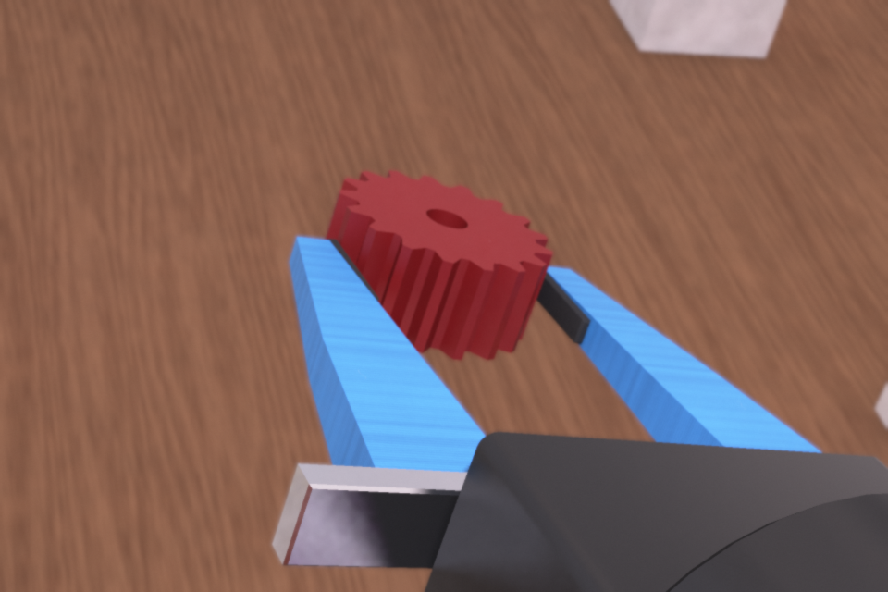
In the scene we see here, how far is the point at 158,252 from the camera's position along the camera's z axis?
2.02 metres

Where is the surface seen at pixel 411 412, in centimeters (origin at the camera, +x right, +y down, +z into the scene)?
(-0.5, 1.8, 27.0)

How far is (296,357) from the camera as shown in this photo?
6.319ft

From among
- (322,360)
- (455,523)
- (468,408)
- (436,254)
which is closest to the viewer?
(455,523)

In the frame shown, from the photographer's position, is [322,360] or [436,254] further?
[436,254]

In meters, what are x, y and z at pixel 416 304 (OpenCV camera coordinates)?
(-0.005, 0.002, 0.326)

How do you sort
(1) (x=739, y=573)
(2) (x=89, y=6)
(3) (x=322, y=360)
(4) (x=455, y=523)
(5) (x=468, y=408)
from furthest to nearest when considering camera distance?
(2) (x=89, y=6) → (5) (x=468, y=408) → (3) (x=322, y=360) → (4) (x=455, y=523) → (1) (x=739, y=573)

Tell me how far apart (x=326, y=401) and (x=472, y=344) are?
6.0cm

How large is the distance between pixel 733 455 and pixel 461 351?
0.259ft

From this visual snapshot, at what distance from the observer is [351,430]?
26.3 cm

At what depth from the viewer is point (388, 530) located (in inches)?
9.71

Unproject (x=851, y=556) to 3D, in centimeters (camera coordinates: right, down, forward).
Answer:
(4.9, 3.1, 20.8)

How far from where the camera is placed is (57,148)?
214.2cm

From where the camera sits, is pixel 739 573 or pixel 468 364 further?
pixel 468 364

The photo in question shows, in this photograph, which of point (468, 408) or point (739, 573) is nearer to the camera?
point (739, 573)

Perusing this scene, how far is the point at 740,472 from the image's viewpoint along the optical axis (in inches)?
10.13

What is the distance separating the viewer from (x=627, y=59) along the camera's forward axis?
103.61 inches

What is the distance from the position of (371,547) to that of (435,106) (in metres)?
2.18

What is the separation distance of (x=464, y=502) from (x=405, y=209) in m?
0.10

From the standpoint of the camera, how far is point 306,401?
73.70 inches

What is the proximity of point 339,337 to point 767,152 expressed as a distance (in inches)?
89.55

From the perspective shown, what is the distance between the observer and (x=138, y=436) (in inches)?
69.96

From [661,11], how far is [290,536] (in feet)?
8.03
